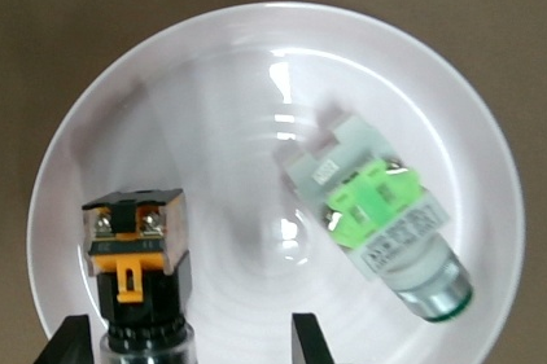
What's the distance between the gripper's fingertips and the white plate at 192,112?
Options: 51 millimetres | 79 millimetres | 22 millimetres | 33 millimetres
79 millimetres
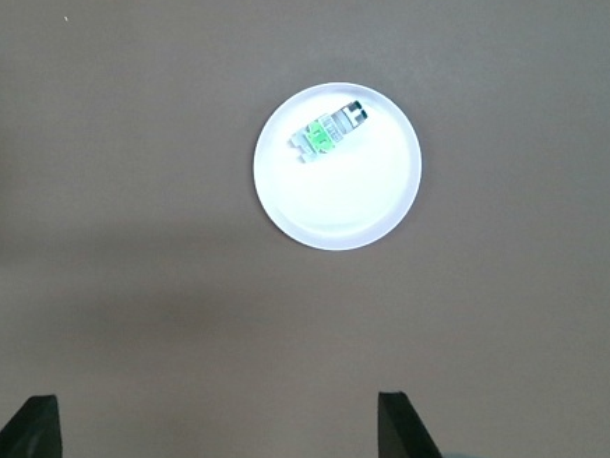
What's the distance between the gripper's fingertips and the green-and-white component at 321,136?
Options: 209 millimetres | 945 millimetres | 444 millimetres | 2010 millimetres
444 millimetres
